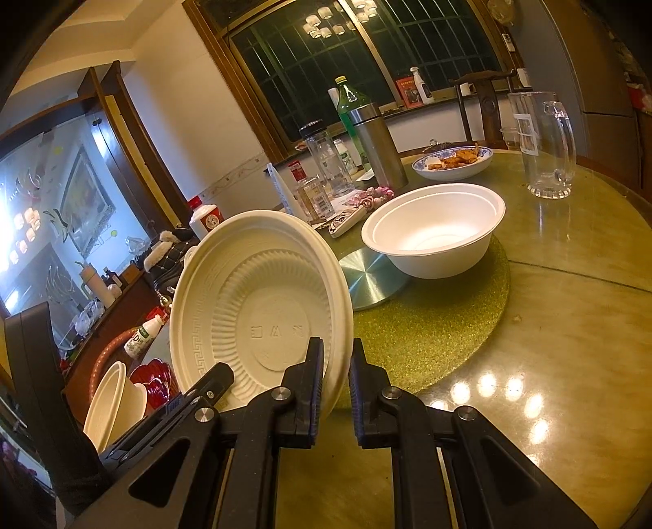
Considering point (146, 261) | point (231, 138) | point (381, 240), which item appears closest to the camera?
point (381, 240)

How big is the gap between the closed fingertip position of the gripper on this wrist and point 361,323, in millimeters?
123

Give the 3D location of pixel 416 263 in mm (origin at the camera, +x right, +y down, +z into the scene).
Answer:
(72, -14, 207)

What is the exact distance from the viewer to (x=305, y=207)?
49.9 cm

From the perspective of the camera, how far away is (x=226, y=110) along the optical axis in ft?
4.376

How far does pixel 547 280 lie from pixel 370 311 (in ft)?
0.653

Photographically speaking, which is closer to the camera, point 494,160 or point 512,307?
point 512,307

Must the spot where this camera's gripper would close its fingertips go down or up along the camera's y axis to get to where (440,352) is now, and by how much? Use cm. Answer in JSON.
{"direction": "down", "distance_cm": 2.2}

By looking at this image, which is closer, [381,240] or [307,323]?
[307,323]

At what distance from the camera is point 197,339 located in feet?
0.561

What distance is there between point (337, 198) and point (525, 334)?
530mm

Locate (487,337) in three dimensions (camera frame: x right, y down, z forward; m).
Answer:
(0.125, 0.046, 0.173)

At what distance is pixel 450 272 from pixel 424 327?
0.055 metres

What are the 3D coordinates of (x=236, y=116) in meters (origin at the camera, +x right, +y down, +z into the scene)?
(-0.662, -1.131, 1.364)

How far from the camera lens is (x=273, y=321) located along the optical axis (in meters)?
0.176

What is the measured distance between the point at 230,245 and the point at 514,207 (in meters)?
0.387

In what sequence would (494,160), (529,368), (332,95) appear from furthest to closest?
(332,95)
(494,160)
(529,368)

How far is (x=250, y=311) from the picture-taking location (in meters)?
0.185

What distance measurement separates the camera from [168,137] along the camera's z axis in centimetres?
143.7

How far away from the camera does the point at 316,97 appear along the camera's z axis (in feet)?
4.598

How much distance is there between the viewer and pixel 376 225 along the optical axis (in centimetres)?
27.7

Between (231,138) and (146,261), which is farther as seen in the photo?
(231,138)

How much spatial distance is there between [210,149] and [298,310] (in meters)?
1.900

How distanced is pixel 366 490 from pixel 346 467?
2.7cm

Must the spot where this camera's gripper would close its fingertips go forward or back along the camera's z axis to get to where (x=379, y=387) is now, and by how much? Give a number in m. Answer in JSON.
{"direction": "back", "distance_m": 0.045}

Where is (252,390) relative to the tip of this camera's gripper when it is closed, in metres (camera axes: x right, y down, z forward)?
(-0.059, 0.044, 0.036)

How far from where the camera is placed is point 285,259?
16.9cm
